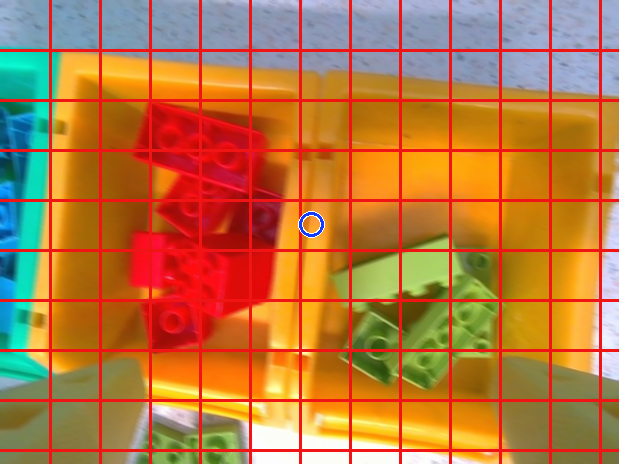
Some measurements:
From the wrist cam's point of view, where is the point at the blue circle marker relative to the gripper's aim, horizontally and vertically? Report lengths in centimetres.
left by 0.1 centimeters and up by 0.7 centimeters
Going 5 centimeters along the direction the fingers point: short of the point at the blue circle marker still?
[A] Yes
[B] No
A
